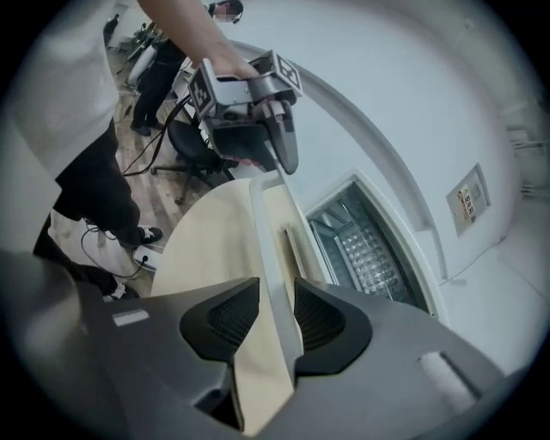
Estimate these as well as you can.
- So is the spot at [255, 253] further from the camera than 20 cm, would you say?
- yes
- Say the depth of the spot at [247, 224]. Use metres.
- That's 0.310 m.
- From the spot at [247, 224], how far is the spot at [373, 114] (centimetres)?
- They're about 117.5 cm apart.
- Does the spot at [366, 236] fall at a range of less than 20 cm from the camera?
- no
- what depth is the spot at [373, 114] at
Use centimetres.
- Looks like 68.1 cm.
